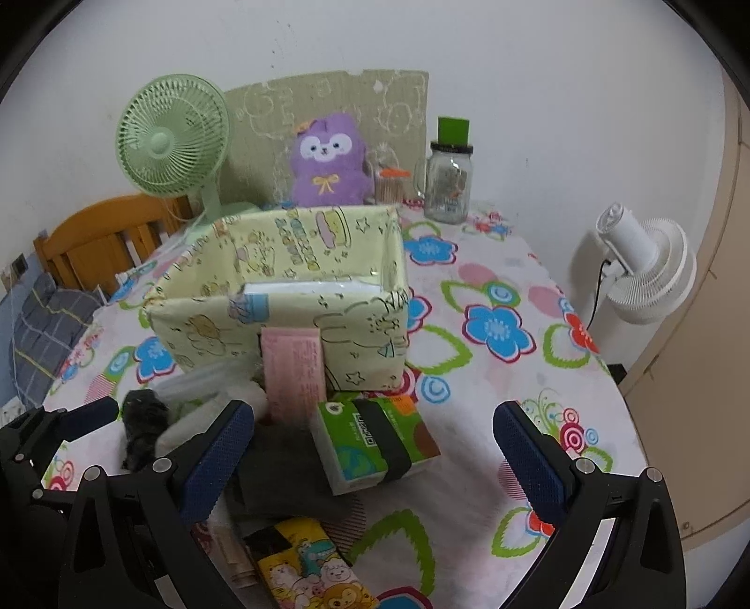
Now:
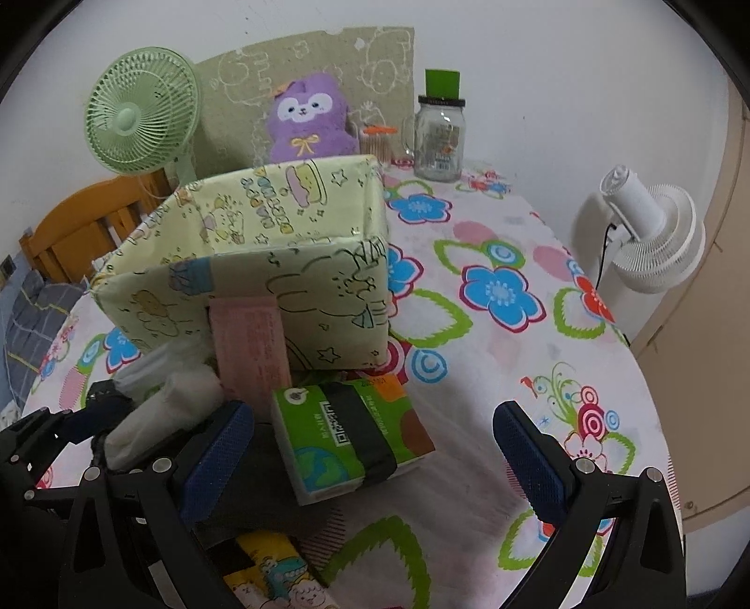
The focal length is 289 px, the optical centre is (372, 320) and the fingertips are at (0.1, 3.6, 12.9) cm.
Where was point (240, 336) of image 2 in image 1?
[288, 360]
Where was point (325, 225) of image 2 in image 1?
[348, 265]
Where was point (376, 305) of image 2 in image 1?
[398, 339]
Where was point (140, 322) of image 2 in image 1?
[189, 341]
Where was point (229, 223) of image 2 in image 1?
[261, 257]
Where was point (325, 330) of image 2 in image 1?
[354, 358]
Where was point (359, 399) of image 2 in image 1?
[382, 412]
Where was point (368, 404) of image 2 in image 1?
[389, 416]
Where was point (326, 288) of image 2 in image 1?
[360, 326]
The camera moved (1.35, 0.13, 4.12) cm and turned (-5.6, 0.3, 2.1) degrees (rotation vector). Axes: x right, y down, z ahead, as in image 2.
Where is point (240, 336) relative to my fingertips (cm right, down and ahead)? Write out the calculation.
Match in image 1: (288, 360)
Lens distortion: too large to triangulate
Estimated depth: about 13.6 cm
Right of the camera: about -6.7 cm
Down from the camera: about 0.8 cm
From the fingertips = (right, down, depth) - fingertips = (-6.7, 0.8, 13.6) - (0.1, 3.6, 12.9) = (-6.8, -2.8, 0.7) cm
Between the fingers? no
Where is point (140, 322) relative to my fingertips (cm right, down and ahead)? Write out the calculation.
Match in image 1: (189, 341)
Lens distortion: too large to triangulate
Estimated depth: about 14.3 cm
Right of the camera: about -15.1 cm
Down from the camera: about 0.1 cm
From the fingertips = (right, down, depth) - fingertips = (-15.1, 0.1, 14.3) - (0.1, 3.6, 12.9) = (-15.2, -3.5, 1.4) cm
Between the fingers? no
